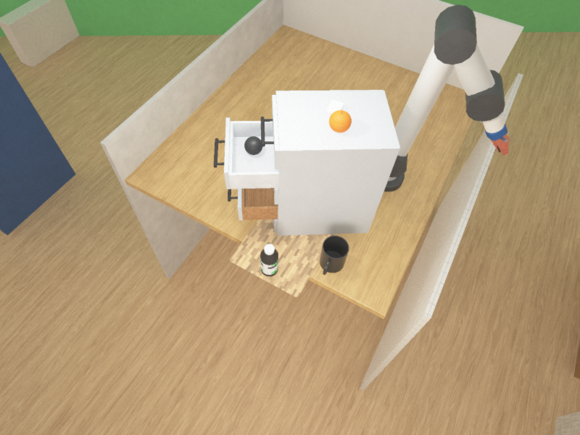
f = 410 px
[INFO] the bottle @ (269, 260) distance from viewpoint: 1.25 metres
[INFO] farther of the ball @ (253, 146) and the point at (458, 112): The point at (458, 112)
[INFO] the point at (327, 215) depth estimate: 1.33 metres
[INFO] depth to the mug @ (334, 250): 1.39 metres
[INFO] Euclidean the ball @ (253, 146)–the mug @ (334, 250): 0.44 metres
